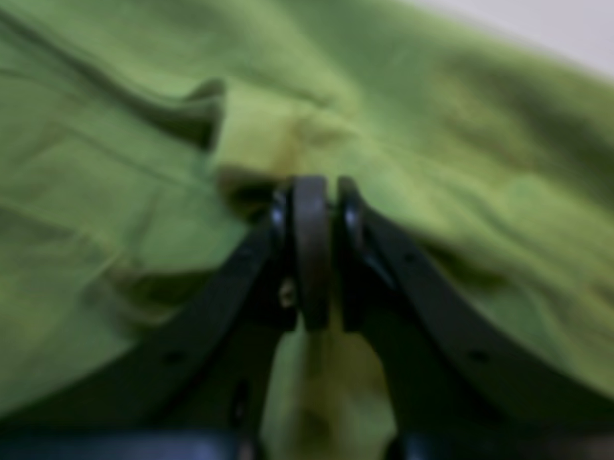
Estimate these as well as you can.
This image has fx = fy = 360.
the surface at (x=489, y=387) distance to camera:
4.9 cm.
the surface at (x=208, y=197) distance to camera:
12.8 cm.
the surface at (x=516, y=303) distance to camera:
12.4 cm.
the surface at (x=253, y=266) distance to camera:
8.2 cm.
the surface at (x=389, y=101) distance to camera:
13.5 cm.
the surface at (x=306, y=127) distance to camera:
12.4 cm.
